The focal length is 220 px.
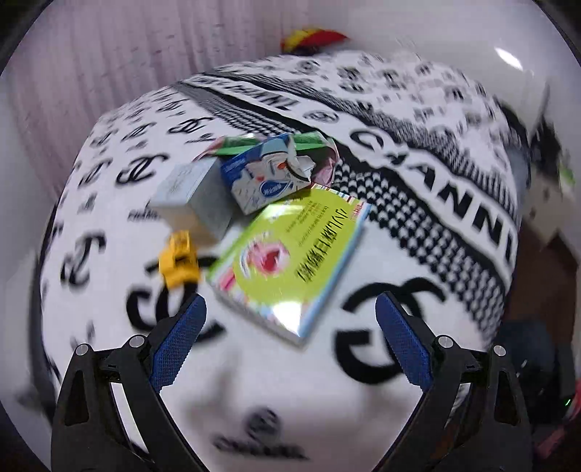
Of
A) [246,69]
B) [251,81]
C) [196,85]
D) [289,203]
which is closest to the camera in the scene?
[289,203]

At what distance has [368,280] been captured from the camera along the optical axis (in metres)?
0.188

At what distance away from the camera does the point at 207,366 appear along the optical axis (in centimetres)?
14.2

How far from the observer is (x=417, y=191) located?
0.870ft

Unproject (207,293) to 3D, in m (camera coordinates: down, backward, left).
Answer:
(0.051, -0.182, 0.075)

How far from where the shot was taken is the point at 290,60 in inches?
36.06

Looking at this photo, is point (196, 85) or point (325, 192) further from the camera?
point (196, 85)

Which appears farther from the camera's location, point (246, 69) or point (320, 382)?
point (246, 69)

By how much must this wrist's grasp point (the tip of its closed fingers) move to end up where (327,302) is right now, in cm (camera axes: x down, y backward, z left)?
(1.9, -4.6, -2.9)

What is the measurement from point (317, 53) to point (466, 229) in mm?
2111

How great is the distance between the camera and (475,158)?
0.340 m

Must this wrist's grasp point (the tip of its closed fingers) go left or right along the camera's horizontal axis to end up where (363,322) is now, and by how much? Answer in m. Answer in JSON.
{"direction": "right", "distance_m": 0.058}

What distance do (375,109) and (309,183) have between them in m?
0.431

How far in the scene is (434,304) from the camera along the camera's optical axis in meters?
0.169

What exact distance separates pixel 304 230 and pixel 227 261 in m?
0.066

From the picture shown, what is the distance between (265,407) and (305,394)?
0.030m

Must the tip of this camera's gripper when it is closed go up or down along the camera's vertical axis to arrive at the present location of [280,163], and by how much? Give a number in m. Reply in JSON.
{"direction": "up", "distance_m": 0.098}

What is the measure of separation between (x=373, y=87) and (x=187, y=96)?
26.93 inches

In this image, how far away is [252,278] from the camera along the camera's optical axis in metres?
0.158

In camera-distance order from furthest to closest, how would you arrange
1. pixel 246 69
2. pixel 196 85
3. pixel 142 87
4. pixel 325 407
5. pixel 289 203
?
1. pixel 142 87
2. pixel 246 69
3. pixel 196 85
4. pixel 289 203
5. pixel 325 407

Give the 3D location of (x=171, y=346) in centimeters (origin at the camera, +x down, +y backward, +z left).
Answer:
(4.3, -7.0, 4.7)

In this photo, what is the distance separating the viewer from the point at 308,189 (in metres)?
0.213

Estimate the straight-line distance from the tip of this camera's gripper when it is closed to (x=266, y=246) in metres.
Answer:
0.054

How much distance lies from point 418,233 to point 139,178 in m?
0.422

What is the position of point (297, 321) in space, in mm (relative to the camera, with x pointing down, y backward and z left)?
(56, -139, -3)

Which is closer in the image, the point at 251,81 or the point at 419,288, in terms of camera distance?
the point at 419,288

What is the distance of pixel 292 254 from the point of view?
0.169 meters
